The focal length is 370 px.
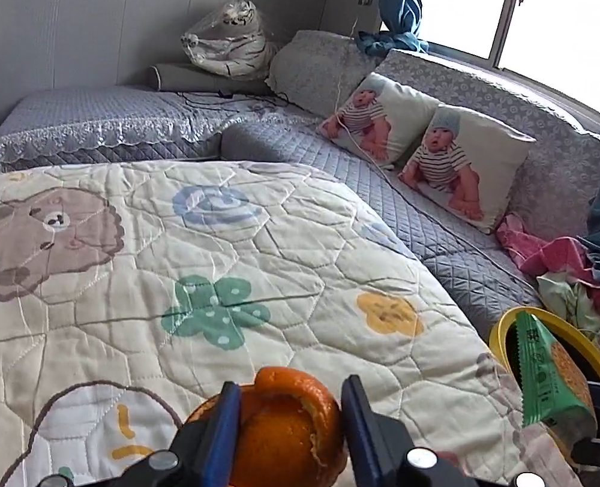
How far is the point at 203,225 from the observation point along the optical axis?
42.6 centimetres

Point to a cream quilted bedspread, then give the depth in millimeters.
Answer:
(144, 276), 331 millimeters

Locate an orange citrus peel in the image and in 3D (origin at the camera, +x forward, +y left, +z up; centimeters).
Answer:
[287,452], at (9.3, 0.3, -5.9)

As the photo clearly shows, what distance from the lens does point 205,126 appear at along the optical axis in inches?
54.35

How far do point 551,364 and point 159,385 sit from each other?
25.3cm

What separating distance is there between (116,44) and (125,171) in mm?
1830

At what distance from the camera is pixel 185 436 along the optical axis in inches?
3.25

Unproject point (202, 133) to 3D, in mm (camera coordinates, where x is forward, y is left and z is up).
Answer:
(1371, 375, 440)

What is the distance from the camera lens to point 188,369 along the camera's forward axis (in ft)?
0.84

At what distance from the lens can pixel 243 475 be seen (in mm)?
89

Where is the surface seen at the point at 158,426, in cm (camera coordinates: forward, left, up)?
(20.7, 9.4, -11.7)

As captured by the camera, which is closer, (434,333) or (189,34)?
(434,333)

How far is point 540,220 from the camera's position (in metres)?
1.02

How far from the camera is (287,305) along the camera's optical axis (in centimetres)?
33.8

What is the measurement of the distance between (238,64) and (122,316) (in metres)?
2.06

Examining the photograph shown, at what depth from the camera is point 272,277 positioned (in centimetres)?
36.7

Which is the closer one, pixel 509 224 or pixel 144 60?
pixel 509 224

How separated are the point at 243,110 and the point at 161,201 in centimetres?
128.4

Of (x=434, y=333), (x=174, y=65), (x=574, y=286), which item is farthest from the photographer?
(x=174, y=65)
